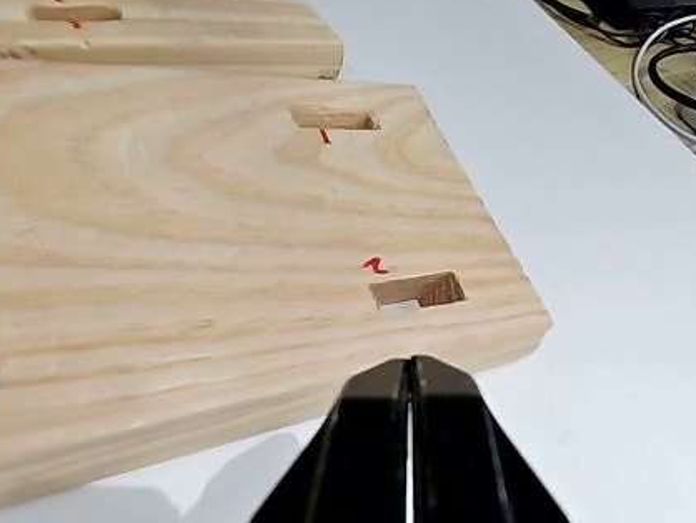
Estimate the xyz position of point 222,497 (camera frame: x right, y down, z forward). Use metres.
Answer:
(-0.037, 0.068, 0.144)

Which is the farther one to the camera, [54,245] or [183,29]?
[183,29]

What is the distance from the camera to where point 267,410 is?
0.149 metres

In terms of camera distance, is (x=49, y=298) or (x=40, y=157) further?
(x=40, y=157)

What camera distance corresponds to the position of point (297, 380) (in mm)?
147

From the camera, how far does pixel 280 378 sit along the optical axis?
0.479 ft

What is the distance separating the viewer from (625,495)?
0.172 m

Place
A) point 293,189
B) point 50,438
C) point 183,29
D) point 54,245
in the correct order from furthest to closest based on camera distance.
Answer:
point 183,29, point 293,189, point 54,245, point 50,438

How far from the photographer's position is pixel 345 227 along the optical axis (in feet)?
0.611

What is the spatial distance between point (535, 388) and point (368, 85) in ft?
0.504

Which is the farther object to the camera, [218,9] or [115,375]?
[218,9]

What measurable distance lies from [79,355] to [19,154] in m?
0.075

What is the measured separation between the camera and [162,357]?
14.3 centimetres

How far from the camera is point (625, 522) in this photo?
16.5 cm

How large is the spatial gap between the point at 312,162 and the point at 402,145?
0.043 m

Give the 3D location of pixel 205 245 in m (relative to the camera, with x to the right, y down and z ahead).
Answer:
(-0.044, -0.004, 0.169)

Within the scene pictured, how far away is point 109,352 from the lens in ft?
0.465

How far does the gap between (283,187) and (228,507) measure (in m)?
0.109

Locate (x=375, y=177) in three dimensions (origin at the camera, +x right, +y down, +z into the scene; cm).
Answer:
(1.1, -3.3, 20.7)

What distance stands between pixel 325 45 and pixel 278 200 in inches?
4.27

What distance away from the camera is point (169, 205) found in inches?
6.91

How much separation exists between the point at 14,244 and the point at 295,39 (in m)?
0.155

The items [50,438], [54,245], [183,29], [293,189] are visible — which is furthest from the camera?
[183,29]
